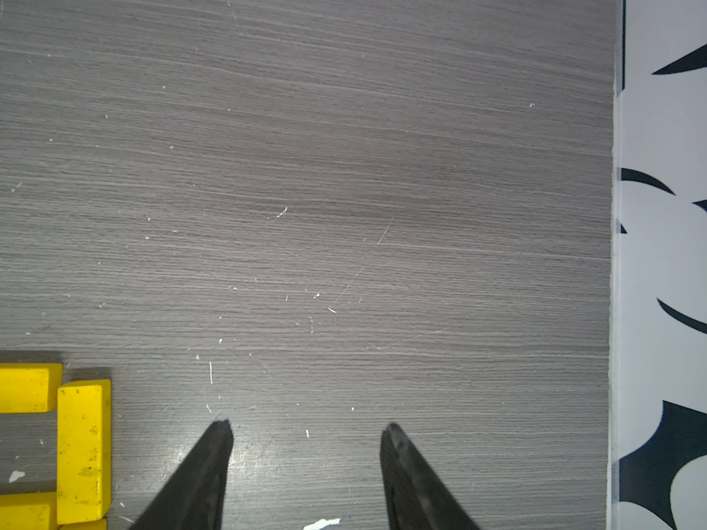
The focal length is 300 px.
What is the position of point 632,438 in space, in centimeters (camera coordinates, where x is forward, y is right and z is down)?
(35.3, 29.3, 17.2)

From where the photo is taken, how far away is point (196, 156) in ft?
0.763

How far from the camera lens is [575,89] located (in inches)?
12.92

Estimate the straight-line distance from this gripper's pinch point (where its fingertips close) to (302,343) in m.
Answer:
0.156

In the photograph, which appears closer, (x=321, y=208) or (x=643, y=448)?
(x=321, y=208)

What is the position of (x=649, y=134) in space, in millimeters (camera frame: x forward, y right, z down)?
(358, 311, -130)

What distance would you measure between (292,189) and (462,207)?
157 mm

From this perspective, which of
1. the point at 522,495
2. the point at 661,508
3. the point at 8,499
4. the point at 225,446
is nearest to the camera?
the point at 225,446

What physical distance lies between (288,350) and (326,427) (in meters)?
0.069

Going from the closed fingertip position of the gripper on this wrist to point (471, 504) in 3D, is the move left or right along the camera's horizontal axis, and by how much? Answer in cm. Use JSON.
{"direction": "right", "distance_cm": 11.4}

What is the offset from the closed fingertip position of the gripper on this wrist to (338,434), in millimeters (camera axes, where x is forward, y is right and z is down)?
(156, -3, 83)

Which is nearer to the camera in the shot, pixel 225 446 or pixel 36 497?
pixel 225 446

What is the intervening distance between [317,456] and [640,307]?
0.366m

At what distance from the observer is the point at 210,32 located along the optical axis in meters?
0.240

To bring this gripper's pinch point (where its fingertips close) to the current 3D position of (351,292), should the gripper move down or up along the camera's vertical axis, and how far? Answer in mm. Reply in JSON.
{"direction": "up", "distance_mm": 29}

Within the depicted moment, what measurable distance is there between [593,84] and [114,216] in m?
0.466

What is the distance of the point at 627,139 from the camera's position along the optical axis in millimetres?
373

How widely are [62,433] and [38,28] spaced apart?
29.5cm

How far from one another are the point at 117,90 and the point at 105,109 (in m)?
0.017

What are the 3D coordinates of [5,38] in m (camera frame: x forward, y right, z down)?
(0.202, -0.275, -0.167)

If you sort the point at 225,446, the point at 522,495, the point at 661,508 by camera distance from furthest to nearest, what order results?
1. the point at 661,508
2. the point at 522,495
3. the point at 225,446

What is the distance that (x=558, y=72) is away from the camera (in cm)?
32.4

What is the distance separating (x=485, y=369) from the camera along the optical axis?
286 millimetres

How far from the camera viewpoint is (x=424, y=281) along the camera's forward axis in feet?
0.904

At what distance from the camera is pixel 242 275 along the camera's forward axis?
0.777ft

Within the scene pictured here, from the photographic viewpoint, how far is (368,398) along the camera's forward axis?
25.7 cm

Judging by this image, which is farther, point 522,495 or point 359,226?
point 522,495
